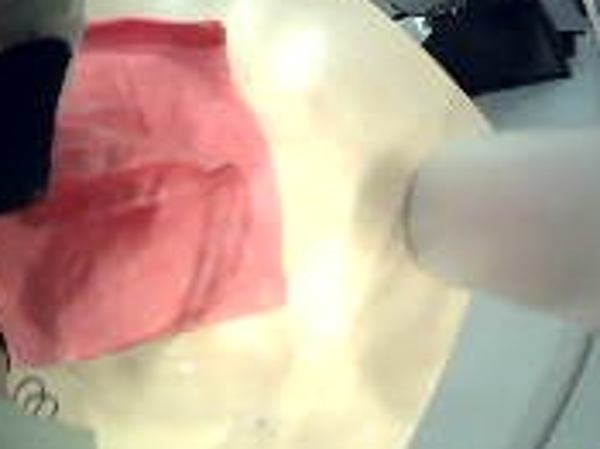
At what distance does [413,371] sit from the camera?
27.4cm

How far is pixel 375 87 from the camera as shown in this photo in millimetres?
210

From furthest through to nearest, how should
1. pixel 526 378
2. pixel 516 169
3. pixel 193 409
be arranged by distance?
pixel 526 378
pixel 193 409
pixel 516 169

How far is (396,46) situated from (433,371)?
1.330 feet

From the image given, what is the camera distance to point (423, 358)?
0.28 meters

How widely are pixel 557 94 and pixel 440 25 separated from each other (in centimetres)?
49.1

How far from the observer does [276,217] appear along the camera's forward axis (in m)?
0.16

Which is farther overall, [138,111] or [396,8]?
[396,8]

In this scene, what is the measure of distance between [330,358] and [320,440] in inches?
4.52

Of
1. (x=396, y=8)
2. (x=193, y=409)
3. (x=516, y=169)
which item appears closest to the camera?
(x=516, y=169)

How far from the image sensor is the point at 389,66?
0.695 feet

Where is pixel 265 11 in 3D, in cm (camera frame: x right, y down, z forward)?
(-3.6, -16.3, 16.8)

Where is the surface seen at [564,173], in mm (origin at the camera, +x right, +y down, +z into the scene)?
(160, -34, 103)

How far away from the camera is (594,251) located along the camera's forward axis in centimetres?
8.1

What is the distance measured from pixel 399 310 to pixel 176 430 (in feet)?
0.81

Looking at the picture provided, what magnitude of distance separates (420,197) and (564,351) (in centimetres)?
64.1

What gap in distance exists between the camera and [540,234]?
11.4 centimetres

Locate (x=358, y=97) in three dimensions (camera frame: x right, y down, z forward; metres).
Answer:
(0.046, -0.110, 0.205)

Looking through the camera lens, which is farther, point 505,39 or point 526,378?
point 505,39

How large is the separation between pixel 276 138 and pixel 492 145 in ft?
0.57

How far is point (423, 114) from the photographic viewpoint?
0.23 metres

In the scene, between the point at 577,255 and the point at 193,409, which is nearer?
the point at 577,255

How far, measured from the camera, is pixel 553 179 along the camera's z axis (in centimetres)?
10.9
